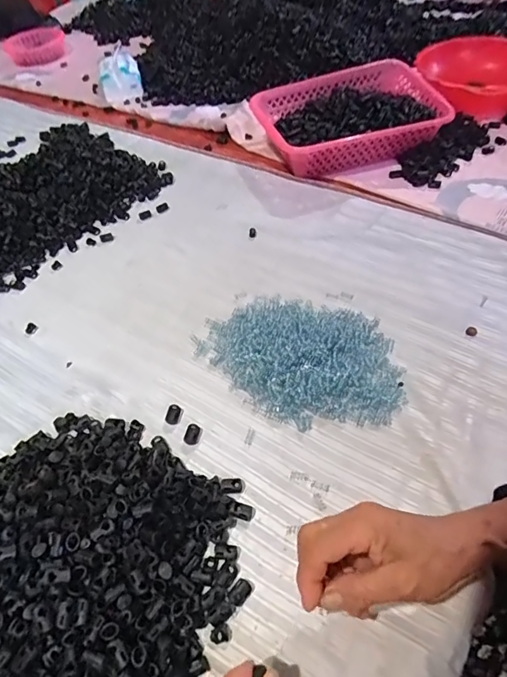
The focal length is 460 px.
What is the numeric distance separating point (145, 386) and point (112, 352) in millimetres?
71

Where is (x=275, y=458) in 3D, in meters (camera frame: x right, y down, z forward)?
(0.023, 0.120, 0.456)

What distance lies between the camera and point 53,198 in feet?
2.357

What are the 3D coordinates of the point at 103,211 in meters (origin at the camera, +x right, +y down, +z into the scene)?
(-0.241, -0.204, 0.730)

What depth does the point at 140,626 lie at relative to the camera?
35.1 centimetres

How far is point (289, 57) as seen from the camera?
3.012 ft

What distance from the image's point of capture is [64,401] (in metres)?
0.515

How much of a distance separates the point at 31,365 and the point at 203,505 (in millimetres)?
292

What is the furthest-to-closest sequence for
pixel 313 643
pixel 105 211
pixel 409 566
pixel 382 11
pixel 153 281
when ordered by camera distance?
pixel 382 11, pixel 105 211, pixel 153 281, pixel 313 643, pixel 409 566

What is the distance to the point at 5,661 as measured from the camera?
1.068 feet

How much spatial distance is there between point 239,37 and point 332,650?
1.080 meters

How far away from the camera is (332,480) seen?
0.437m

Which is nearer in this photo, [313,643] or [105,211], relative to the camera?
[313,643]

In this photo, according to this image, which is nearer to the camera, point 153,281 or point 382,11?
point 153,281

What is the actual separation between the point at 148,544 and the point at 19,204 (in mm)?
560

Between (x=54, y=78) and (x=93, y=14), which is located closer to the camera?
(x=54, y=78)

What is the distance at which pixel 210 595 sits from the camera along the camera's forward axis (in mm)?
372

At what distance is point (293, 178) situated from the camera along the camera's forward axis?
0.768 metres

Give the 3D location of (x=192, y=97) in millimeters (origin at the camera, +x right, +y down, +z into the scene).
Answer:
(-129, -509, 963)

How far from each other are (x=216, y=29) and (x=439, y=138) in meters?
0.565

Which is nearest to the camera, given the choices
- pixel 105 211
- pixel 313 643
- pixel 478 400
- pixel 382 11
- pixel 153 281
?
pixel 313 643

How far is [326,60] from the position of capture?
901 millimetres

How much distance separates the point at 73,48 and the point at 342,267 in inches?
42.45
